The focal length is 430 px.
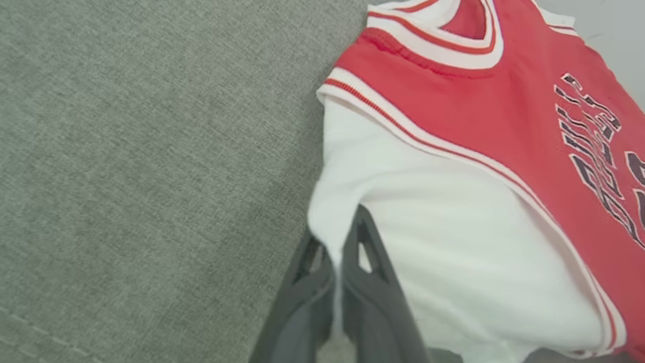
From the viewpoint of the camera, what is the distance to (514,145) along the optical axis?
224 millimetres

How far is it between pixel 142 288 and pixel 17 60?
86mm

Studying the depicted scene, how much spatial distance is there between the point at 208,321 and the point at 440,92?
160mm

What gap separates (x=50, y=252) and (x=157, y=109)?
0.198ft

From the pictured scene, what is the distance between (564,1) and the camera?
0.584 m

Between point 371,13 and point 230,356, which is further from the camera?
point 371,13

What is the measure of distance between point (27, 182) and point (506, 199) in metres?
0.177

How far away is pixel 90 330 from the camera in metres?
0.122

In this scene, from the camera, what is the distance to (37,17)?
0.491ft

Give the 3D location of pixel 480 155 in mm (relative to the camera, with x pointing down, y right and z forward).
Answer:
(-12, 75, 199)

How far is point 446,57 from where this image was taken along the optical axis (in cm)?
23.4

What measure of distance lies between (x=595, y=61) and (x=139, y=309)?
0.424 m

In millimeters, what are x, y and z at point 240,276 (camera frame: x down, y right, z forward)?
(33, -28, 148)

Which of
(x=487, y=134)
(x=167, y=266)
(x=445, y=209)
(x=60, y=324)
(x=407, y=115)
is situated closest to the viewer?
(x=60, y=324)

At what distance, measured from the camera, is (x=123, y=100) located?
0.501 feet

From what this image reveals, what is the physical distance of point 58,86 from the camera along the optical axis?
0.477ft

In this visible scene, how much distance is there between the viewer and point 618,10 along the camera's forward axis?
0.569m

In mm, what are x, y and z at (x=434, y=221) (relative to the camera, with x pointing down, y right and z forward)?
(15, 43, 160)

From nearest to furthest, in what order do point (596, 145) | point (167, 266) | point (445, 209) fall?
1. point (167, 266)
2. point (445, 209)
3. point (596, 145)

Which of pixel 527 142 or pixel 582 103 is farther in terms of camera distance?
pixel 582 103

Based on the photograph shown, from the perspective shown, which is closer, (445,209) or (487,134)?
(445,209)

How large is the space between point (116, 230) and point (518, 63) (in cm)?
26.0

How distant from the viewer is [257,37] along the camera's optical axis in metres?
0.189
